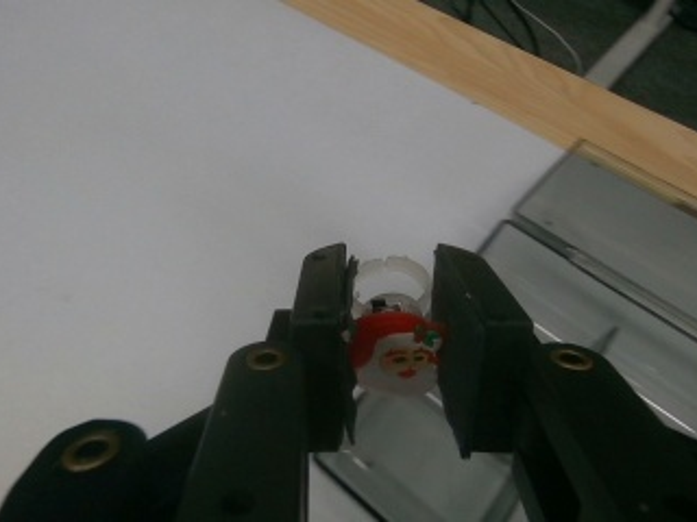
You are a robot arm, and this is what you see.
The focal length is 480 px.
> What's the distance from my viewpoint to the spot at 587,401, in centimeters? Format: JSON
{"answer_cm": 6.2}
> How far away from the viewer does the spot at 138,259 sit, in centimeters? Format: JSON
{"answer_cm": 23.3}
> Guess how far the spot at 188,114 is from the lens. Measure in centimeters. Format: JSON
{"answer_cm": 28.5}
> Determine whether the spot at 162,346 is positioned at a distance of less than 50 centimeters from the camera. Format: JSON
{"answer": true}
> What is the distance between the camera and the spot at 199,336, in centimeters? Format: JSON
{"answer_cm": 21.5}
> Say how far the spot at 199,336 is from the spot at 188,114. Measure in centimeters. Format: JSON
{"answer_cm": 14.5}
